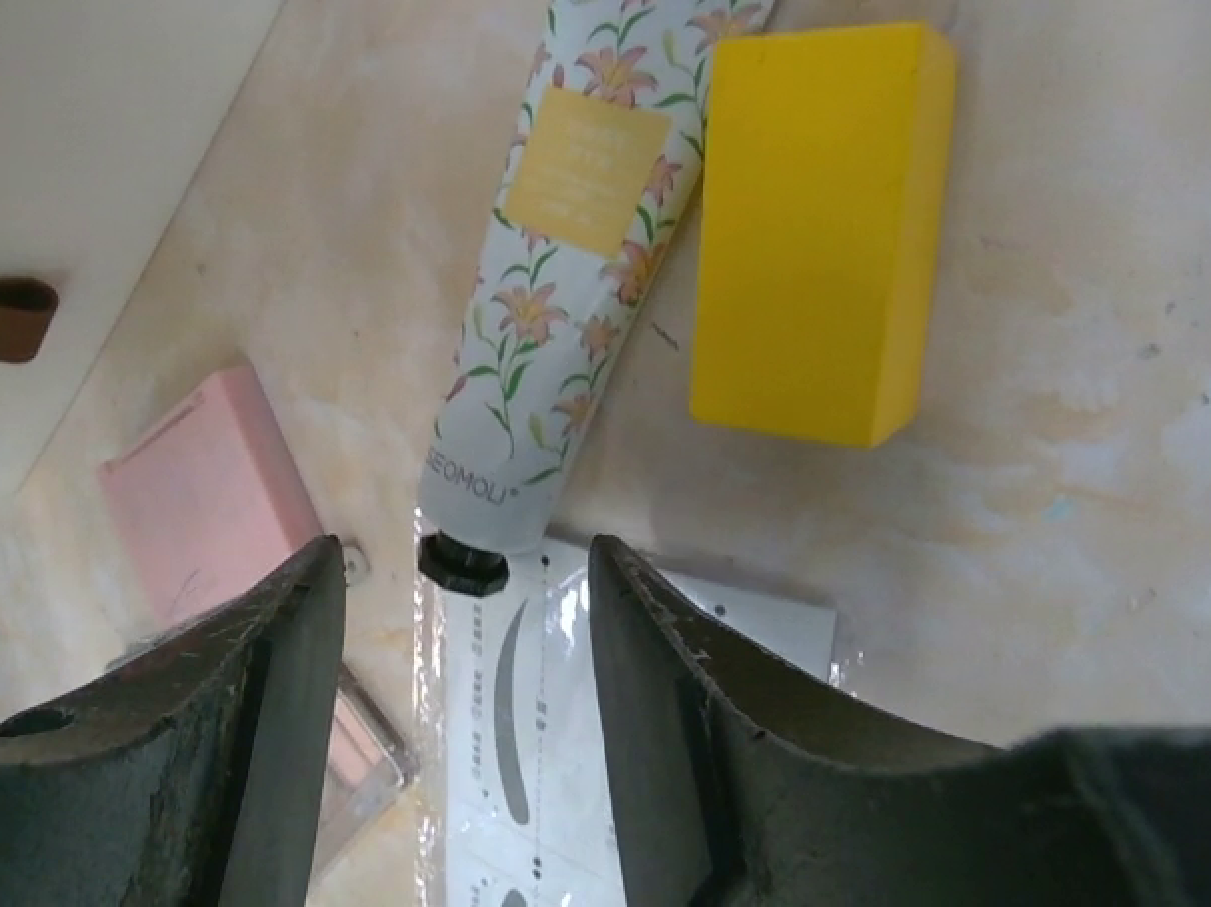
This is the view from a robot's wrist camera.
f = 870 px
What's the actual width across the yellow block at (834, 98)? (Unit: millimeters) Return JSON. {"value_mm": 31}
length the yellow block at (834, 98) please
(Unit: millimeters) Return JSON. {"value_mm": 49}
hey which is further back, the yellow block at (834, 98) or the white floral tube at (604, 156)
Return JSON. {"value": "white floral tube"}
